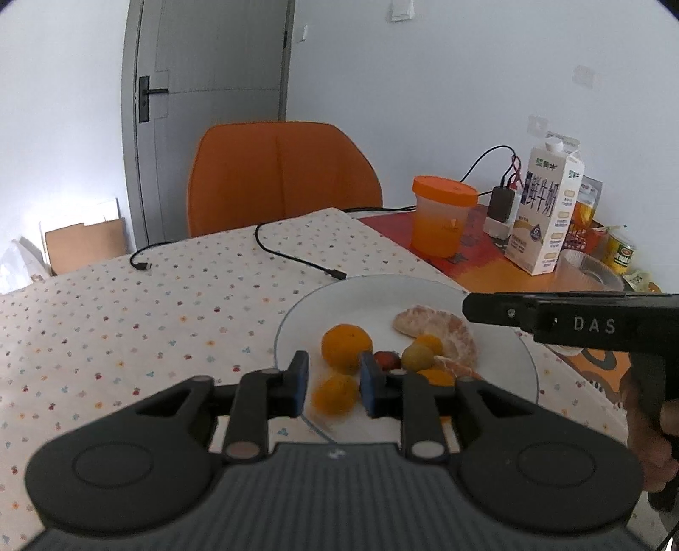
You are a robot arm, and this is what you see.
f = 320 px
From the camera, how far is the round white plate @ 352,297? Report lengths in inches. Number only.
11.6

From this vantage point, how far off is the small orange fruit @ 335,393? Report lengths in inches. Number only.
8.0

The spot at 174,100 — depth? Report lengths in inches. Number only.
46.6

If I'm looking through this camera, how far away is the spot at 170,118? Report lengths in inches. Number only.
48.0

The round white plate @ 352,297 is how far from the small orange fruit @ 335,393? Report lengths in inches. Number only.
4.3

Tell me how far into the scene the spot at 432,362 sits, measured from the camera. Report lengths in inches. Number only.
8.7

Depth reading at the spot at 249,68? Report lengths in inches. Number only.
51.7

